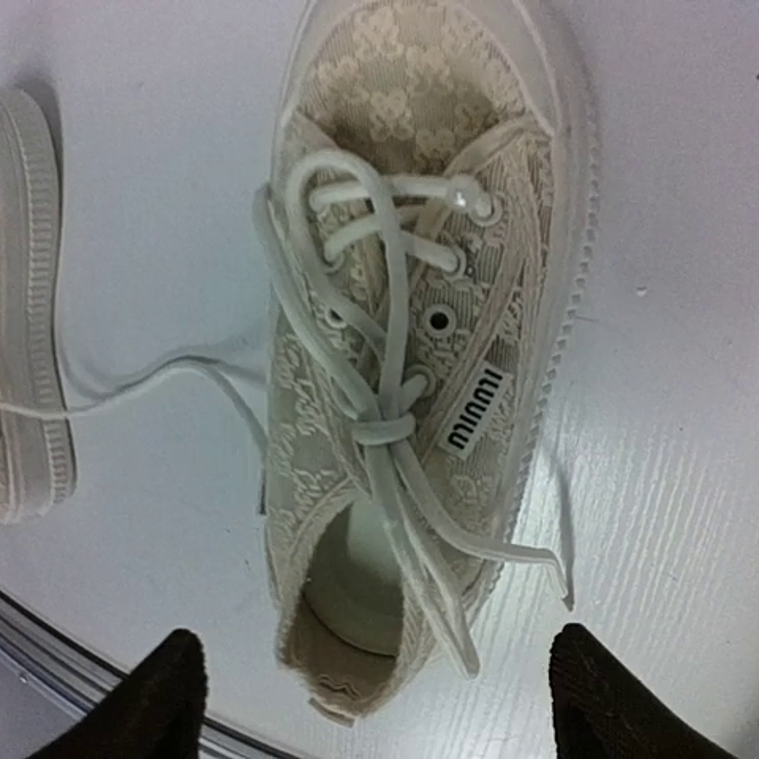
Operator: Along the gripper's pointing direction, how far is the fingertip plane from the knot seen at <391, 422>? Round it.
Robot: 5 cm
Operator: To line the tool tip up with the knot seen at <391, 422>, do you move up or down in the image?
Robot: Up
